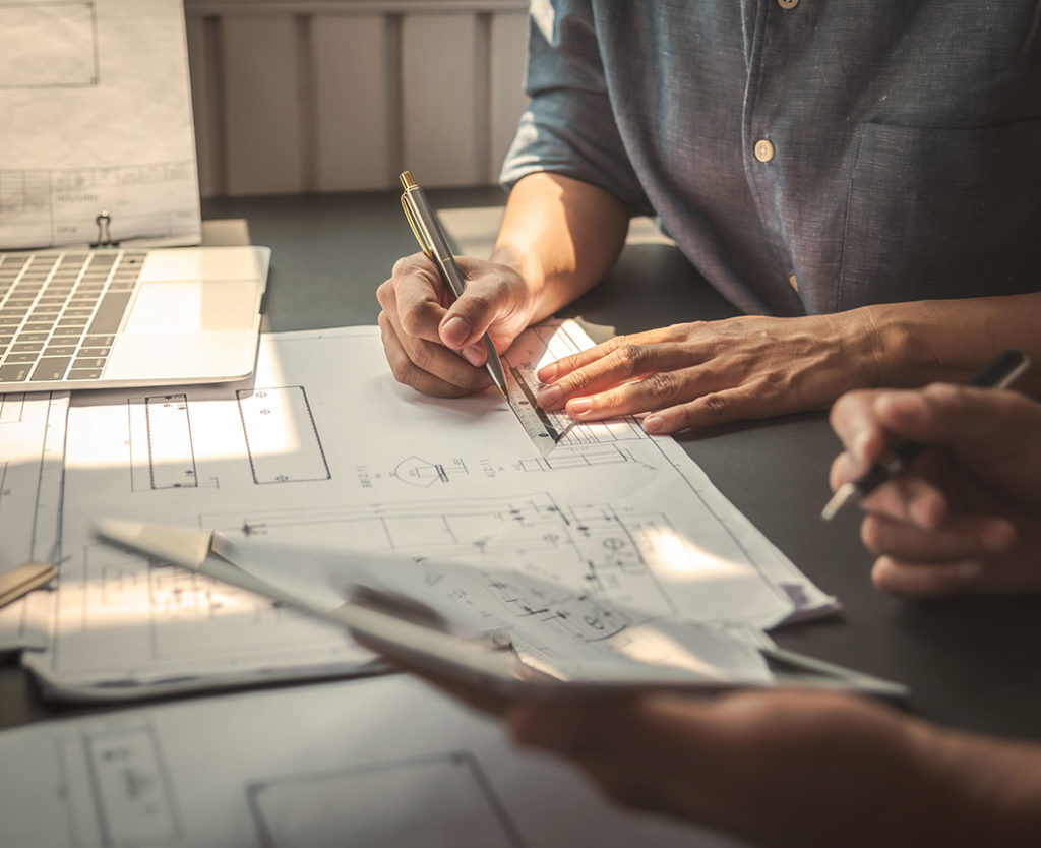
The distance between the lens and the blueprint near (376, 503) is 0.703 m.
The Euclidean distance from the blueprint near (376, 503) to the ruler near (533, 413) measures 0.130 m.
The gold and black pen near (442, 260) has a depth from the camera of 0.858 m.
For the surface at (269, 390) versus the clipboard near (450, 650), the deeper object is the surface at (269, 390).
